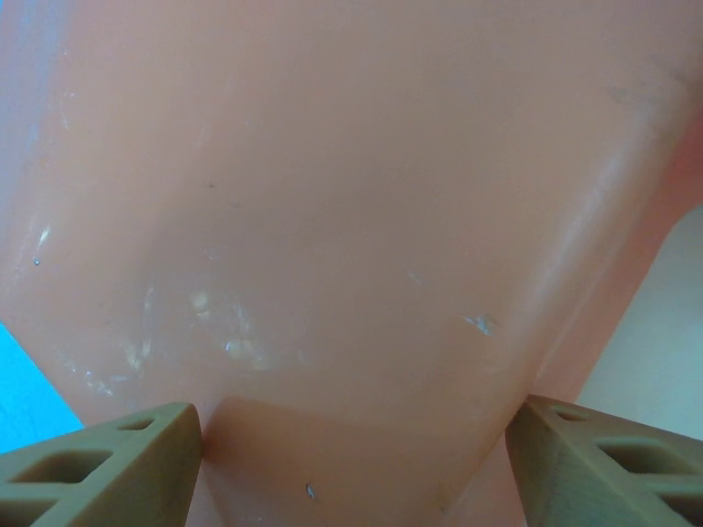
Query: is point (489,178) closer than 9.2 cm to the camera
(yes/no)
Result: Yes
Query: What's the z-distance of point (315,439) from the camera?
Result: 8.2 cm
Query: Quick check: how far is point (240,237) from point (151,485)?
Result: 4.9 cm
